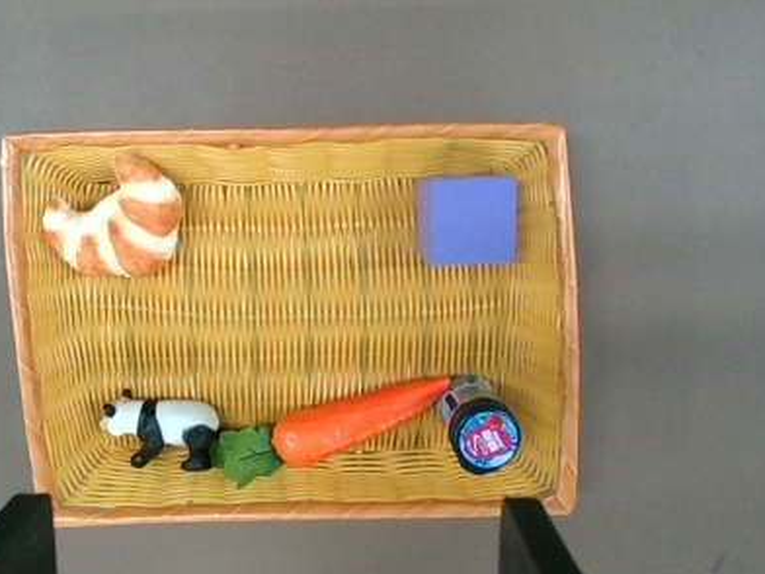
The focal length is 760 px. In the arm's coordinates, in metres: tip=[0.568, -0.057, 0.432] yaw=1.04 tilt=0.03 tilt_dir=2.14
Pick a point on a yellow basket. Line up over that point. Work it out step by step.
Yellow basket: pixel (299, 297)
Spot straight below the gripper: (305, 301)
Offset right in the image ≈ -0.004 m
Offset up in the image ≈ 0.003 m
Image right, in the arm's axes = (cos(yaw), sin(yaw)) = (cos(1.04), sin(1.04)) = (0.506, 0.862)
Image up, in the arm's axes = (-sin(yaw), cos(yaw)) = (-0.862, 0.506)
Move = offset right * image right + offset up * image up = -0.004 * (0.506, 0.862) + 0.003 * (-0.862, 0.506) = (-0.005, -0.002) m
New position = tip + move = (0.568, -0.057) + (-0.005, -0.002) = (0.563, -0.059) m
Distance to move = sqrt((-0.005)^2 + (-0.002)^2) = 0.005 m
Lined up to begin with (within 0.02 m)? 0.005 < 0.02, so yes
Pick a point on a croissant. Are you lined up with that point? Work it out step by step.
Croissant: pixel (125, 237)
Spot straight below the gripper: (305, 301)
Offset right in the image ≈ -0.126 m
Offset up in the image ≈ 0.055 m
Image right, in the arm's axes = (cos(yaw), sin(yaw)) = (cos(1.04), sin(1.04)) = (0.506, 0.862)
Image up, in the arm's axes = (-sin(yaw), cos(yaw)) = (-0.862, 0.506)
Move = offset right * image right + offset up * image up = -0.126 * (0.506, 0.862) + 0.055 * (-0.862, 0.506) = (-0.111, -0.081) m
New position = tip + move = (0.568, -0.057) + (-0.111, -0.081) = (0.457, -0.138) m
Distance to move = sqrt((-0.111)^2 + (-0.081)^2) = 0.137 m
Lined up (within 0.02 m)? 0.137 >= 0.02, so no
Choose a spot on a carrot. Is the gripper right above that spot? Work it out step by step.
Carrot: pixel (311, 434)
Spot straight below the gripper: (305, 301)
Offset right in the image ≈ 0.003 m
Offset up in the image ≈ -0.097 m
Image right, in the arm's axes = (cos(yaw), sin(yaw)) = (cos(1.04), sin(1.04)) = (0.506, 0.862)
Image up, in the arm's axes = (-sin(yaw), cos(yaw)) = (-0.862, 0.506)
Move = offset right * image right + offset up * image up = 0.003 * (0.506, 0.862) + (-0.097) * (-0.862, 0.506) = (0.085, -0.046) m
New position = tip + move = (0.568, -0.057) + (0.085, -0.046) = (0.653, -0.103) m
Distance to move = sqrt(0.085^2 + (-0.046)^2) = 0.097 m
Lined up (within 0.02 m)? 0.097 >= 0.02, so no
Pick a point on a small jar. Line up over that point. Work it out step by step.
Small jar: pixel (484, 434)
Spot straight below the gripper: (305, 301)
Offset right in the image ≈ 0.123 m
Offset up in the image ≈ -0.083 m
Image right, in the arm's axes = (cos(yaw), sin(yaw)) = (cos(1.04), sin(1.04)) = (0.506, 0.862)
Image up, in the arm's axes = (-sin(yaw), cos(yaw)) = (-0.862, 0.506)
Move = offset right * image right + offset up * image up = 0.123 * (0.506, 0.862) + (-0.083) * (-0.862, 0.506) = (0.134, 0.064) m
New position = tip + move = (0.568, -0.057) + (0.134, 0.064) = (0.702, 0.007) m
Distance to move = sqrt(0.134^2 + 0.064^2) = 0.148 m
Lined up to begin with (within 0.02 m)? 0.148 >= 0.02, so no
